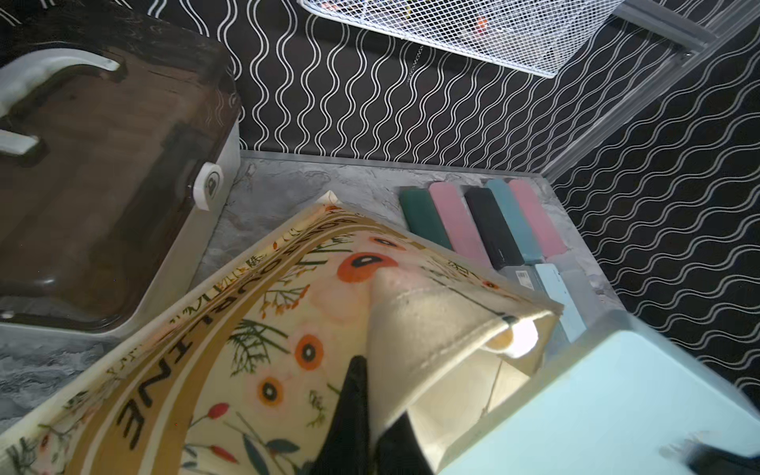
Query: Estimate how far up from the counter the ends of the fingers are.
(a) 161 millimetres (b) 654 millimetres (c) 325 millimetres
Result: (c) 325 millimetres
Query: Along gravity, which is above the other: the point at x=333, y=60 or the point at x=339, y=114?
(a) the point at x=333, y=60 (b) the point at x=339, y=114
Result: (a) the point at x=333, y=60
